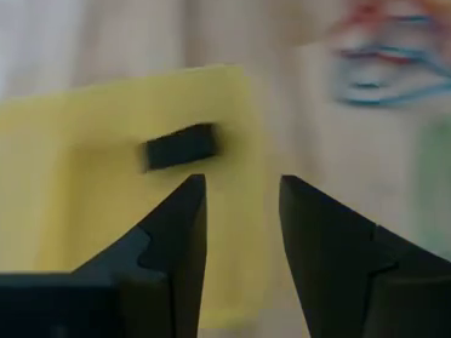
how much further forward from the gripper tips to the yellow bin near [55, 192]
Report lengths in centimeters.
15.9 centimeters along the approach axis.

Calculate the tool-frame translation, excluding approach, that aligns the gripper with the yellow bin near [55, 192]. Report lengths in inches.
Move 4.9 inches left and 3.6 inches down.

